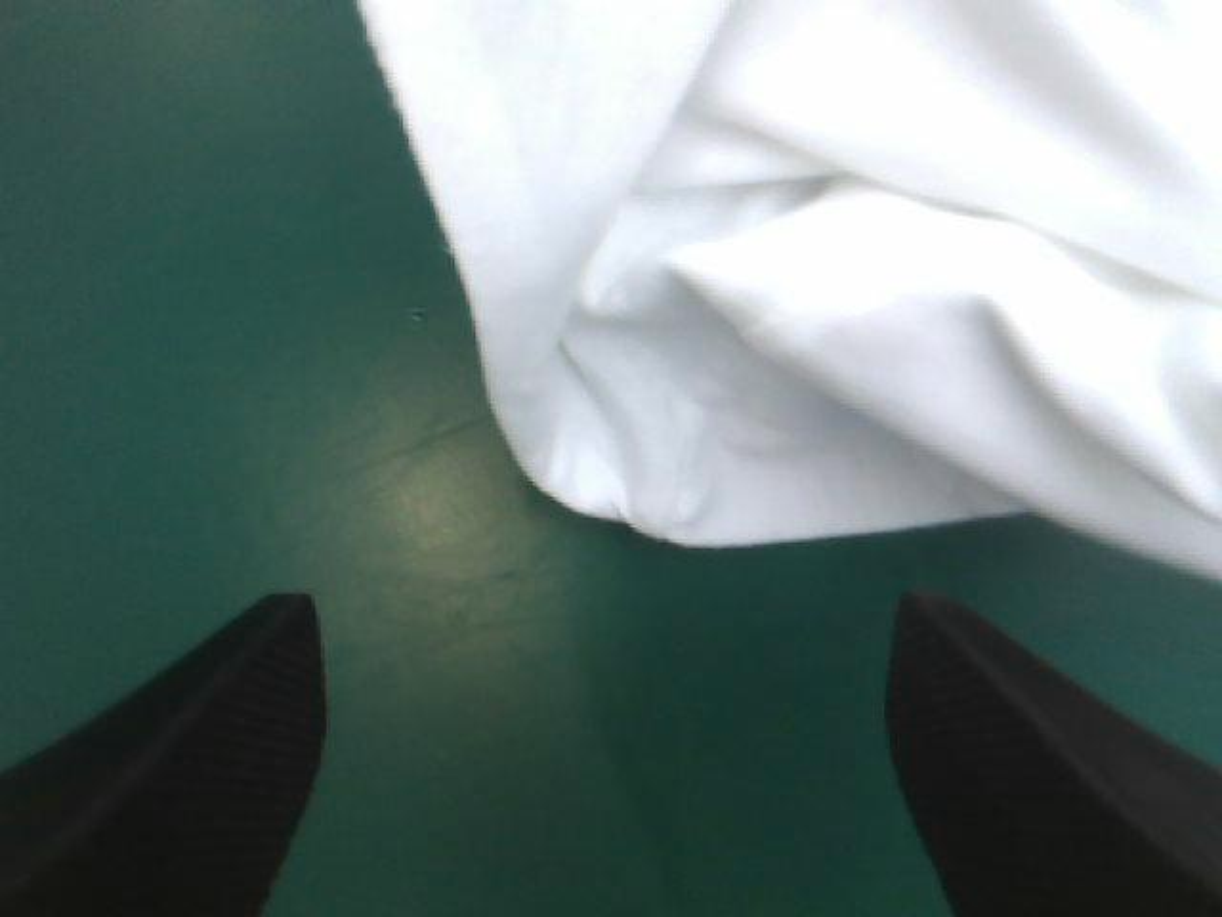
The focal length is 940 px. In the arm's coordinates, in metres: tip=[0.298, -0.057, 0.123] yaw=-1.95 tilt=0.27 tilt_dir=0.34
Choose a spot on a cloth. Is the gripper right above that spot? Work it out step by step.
Cloth: pixel (816, 268)
Where the gripper would land: (655, 555)
Offset right in the image: about 0.026 m
Offset up in the image: about 0.048 m
Image right, in the arm's axes = (cos(yaw), sin(yaw)) = (cos(-1.95), sin(-1.95)) = (-0.370, -0.929)
Image up, in the arm's axes = (-sin(yaw), cos(yaw)) = (0.929, -0.370)
Move = offset right * image right + offset up * image up = 0.026 * (-0.370, -0.929) + 0.048 * (0.929, -0.370) = (0.035, -0.042) m
Goal = tip + move = (0.298, -0.057) + (0.035, -0.042) = (0.333, -0.099) m
Length of the move = sqrt(0.035^2 + (-0.042)^2) = 0.055 m
Lined up (within 0.02 m)? 0.055 >= 0.02, so no
